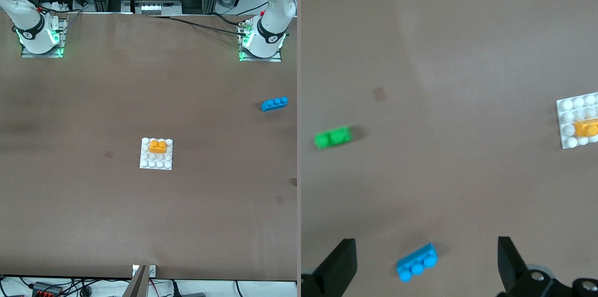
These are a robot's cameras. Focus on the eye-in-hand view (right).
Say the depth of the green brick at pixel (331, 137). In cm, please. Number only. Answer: 48.5
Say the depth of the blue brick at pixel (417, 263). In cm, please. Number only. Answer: 55.1
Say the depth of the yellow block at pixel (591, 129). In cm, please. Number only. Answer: 56.9
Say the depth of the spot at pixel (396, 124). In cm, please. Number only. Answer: 55.1
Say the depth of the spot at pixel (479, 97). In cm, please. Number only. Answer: 57.7
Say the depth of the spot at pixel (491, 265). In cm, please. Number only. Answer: 63.5
